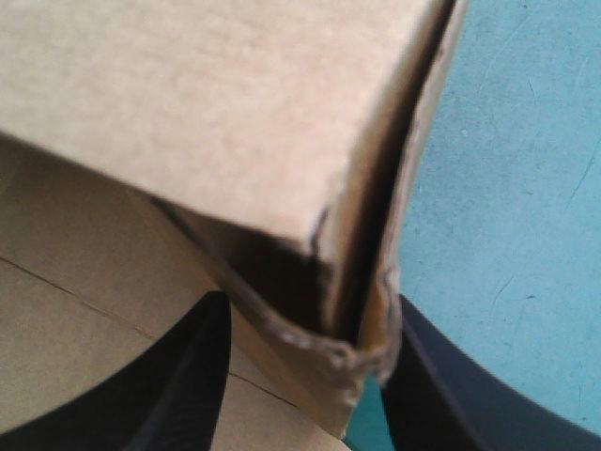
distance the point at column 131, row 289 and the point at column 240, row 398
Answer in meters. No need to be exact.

0.09 m

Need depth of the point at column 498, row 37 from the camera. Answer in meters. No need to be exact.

0.28 m

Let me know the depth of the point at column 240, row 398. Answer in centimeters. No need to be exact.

24 cm

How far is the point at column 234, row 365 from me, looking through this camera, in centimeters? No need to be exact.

25 cm

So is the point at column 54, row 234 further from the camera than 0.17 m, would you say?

Yes

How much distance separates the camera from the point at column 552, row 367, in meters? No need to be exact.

0.23 m

